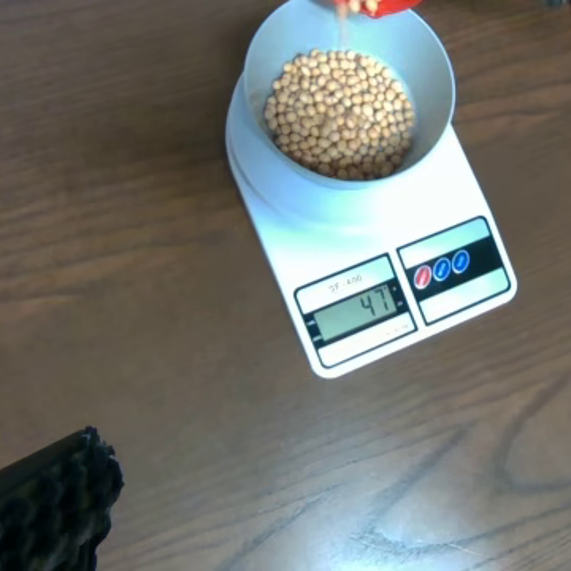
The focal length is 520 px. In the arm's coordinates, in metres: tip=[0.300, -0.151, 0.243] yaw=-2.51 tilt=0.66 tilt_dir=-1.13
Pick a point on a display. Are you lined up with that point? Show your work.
Display: at (368, 306)
Going straight down, the gripper lands at: (302, 408)
Error right in the picture ≈ 0.040 m
Error up in the picture ≈ 0.066 m
Picture right, in the arm's axes = (cos(yaw), sin(yaw)) = (cos(-2.51), sin(-2.51)) = (-0.807, -0.590)
Picture up, in the arm's axes = (-sin(yaw), cos(yaw)) = (0.590, -0.807)
Move = error right * picture right + error up * picture up = 0.040 * (-0.807, -0.590) + 0.066 * (0.590, -0.807) = (0.007, -0.077) m
Goal = tip + move = (0.300, -0.151) + (0.007, -0.077) = (0.307, -0.228) m
Length of the move = sqrt(0.007^2 + (-0.077)^2) = 0.077 m
Lined up (within 0.02 m)? 0.077 >= 0.02, so no
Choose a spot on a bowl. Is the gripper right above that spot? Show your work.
Bowl: at (397, 38)
Going straight down, the gripper lands at: (302, 408)
Error right in the picture ≈ 0.047 m
Error up in the picture ≈ 0.225 m
Picture right, in the arm's axes = (cos(yaw), sin(yaw)) = (cos(-2.51), sin(-2.51)) = (-0.807, -0.590)
Picture up, in the arm's axes = (-sin(yaw), cos(yaw)) = (0.590, -0.807)
Move = error right * picture right + error up * picture up = 0.047 * (-0.807, -0.590) + 0.225 * (0.590, -0.807) = (0.095, -0.209) m
Goal = tip + move = (0.300, -0.151) + (0.095, -0.209) = (0.395, -0.360) m
Length of the move = sqrt(0.095^2 + (-0.209)^2) = 0.230 m
Lined up (within 0.02 m)? 0.230 >= 0.02, so no
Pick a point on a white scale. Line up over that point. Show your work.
White scale: at (386, 254)
Going straight down, the gripper lands at: (302, 408)
Error right in the picture ≈ 0.050 m
Error up in the picture ≈ 0.101 m
Picture right, in the arm's axes = (cos(yaw), sin(yaw)) = (cos(-2.51), sin(-2.51)) = (-0.807, -0.590)
Picture up, in the arm's axes = (-sin(yaw), cos(yaw)) = (0.590, -0.807)
Move = error right * picture right + error up * picture up = 0.050 * (-0.807, -0.590) + 0.101 * (0.590, -0.807) = (0.019, -0.111) m
Goal = tip + move = (0.300, -0.151) + (0.019, -0.111) = (0.319, -0.262) m
Length of the move = sqrt(0.019^2 + (-0.111)^2) = 0.113 m
Lined up already (within 0.02 m)? 0.113 >= 0.02, so no
